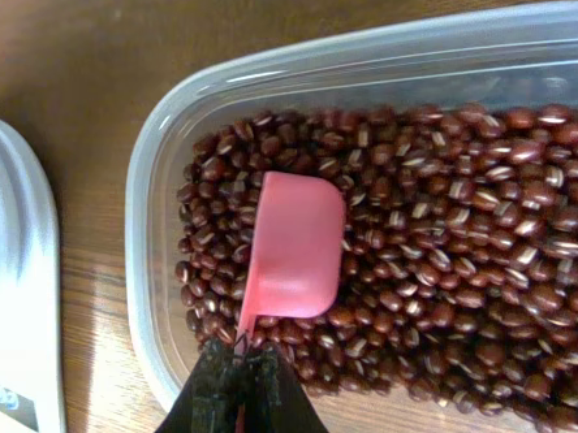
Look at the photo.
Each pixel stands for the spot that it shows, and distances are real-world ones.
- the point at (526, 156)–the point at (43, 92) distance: 0.270 metres
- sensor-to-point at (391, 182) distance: 0.132 metres
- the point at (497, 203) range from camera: 0.125 metres
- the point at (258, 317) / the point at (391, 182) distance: 0.061 metres
